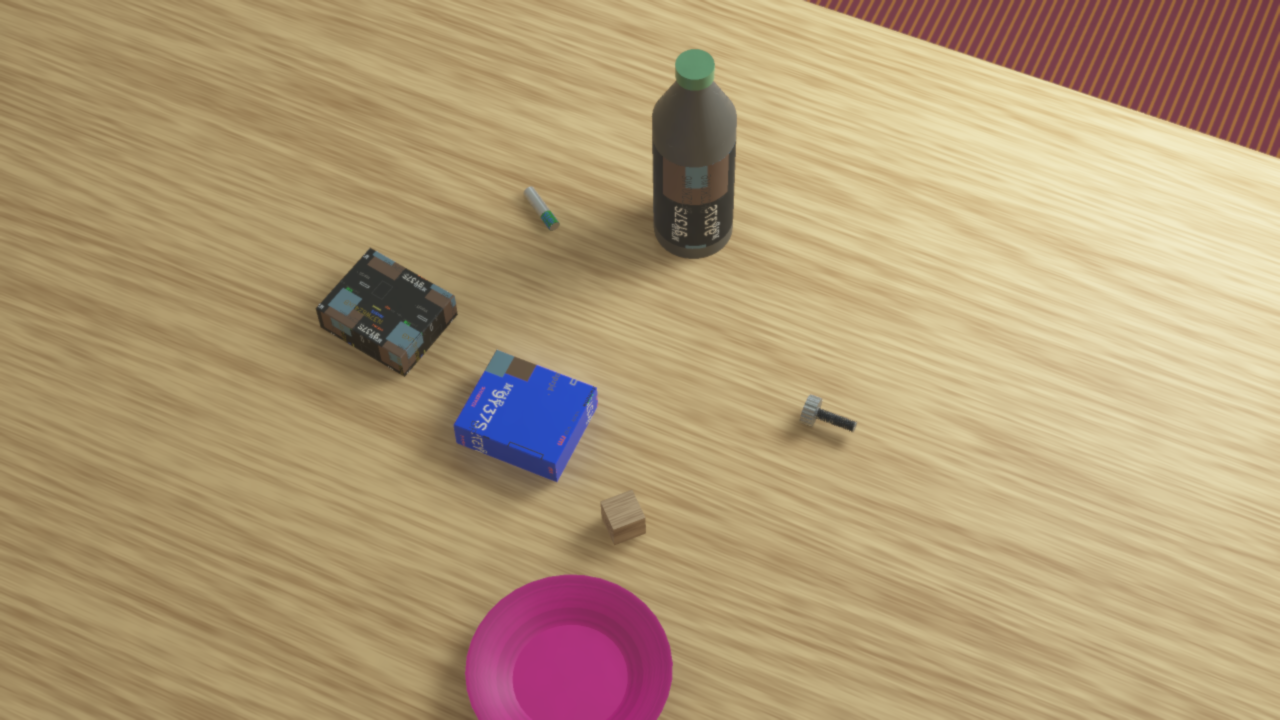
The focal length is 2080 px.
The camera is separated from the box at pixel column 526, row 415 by 162 centimetres.
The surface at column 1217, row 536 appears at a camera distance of 158 centimetres.
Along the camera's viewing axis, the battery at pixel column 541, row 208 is 174 centimetres out.
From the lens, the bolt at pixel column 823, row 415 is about 163 centimetres away.
